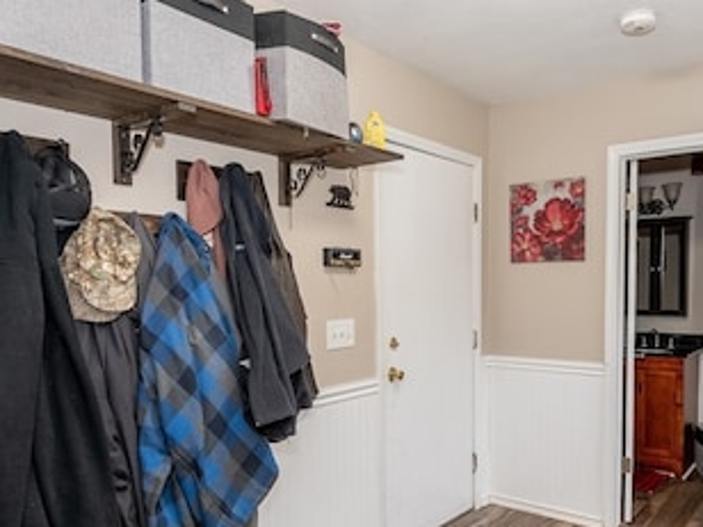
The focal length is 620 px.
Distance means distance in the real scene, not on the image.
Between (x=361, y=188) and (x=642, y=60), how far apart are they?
1.40 metres

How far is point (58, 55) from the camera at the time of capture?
1.55 meters

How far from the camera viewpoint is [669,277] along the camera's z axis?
169 inches

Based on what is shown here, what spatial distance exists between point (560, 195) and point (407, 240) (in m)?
0.91

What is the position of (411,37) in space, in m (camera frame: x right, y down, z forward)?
(0.27, -0.92, 2.67)

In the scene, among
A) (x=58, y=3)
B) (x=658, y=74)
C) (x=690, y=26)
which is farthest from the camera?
(x=658, y=74)

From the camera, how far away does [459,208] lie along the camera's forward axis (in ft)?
10.9

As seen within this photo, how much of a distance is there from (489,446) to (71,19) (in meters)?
2.87

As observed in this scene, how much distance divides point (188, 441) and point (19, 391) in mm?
478

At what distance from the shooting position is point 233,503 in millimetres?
1887

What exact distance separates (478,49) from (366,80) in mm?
504

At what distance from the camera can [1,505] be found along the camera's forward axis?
1430mm

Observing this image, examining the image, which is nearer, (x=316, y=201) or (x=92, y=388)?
(x=92, y=388)

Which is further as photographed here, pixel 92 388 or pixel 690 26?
pixel 690 26

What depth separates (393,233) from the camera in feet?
9.54

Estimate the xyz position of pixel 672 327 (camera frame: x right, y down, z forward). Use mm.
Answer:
(2374, 472, 4285)

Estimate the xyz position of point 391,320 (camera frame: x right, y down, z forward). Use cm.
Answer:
(20, 27, 287)

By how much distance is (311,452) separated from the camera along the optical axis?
244 cm

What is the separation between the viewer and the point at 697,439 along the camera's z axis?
3.76 meters

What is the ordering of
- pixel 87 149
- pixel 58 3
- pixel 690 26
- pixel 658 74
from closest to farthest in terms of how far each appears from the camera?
pixel 58 3 < pixel 87 149 < pixel 690 26 < pixel 658 74

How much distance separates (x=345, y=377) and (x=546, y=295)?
1.31 metres

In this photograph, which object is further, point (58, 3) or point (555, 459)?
point (555, 459)

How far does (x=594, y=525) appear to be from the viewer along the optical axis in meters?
3.03
